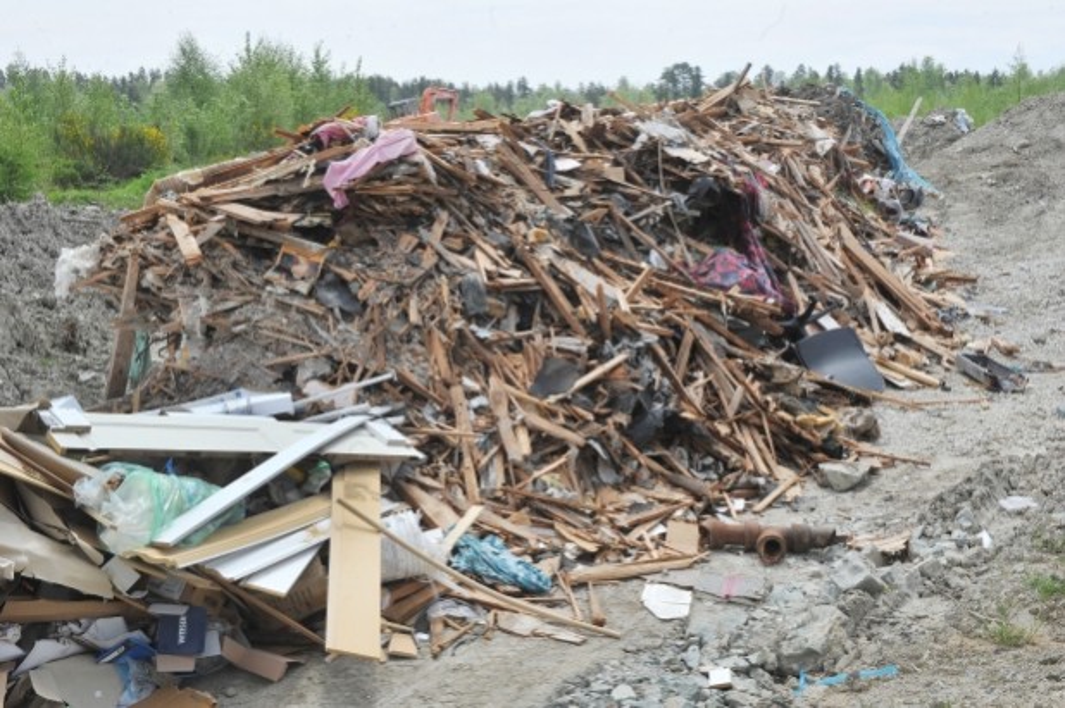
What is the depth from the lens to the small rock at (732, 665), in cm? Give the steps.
Edge pixels: (714, 665), (751, 665)
Physical span across the line of sight ≈ 16.4 cm
Apparent span = 751 - 714 = 37 px
Focal length ≈ 1140 px
Depth = focal length × physical span / apparent span = 1140 × 16.4 / 37 = 505.3 cm
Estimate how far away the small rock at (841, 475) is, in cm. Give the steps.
Edge pixels: (817, 474), (871, 474)
Physical span across the line of sight ≈ 35.5 cm
Apparent span = 871 - 817 = 54 px
Depth = focal length × physical span / apparent span = 1140 × 35.5 / 54 = 749.4 cm
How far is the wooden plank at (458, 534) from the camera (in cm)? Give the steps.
Edge pixels: (480, 504), (440, 557)
Physical span across the line of sight ≈ 36.2 cm
Apparent span = √((480 - 440)² + (557 - 504)²) = 66 px
Depth = focal length × physical span / apparent span = 1140 × 36.2 / 66 = 625.3 cm
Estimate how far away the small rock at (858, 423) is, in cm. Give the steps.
Edge pixels: (841, 424), (879, 424)
Physical span across the line of sight ≈ 27.6 cm
Apparent span = 879 - 841 = 38 px
Depth = focal length × physical span / apparent span = 1140 × 27.6 / 38 = 828.0 cm
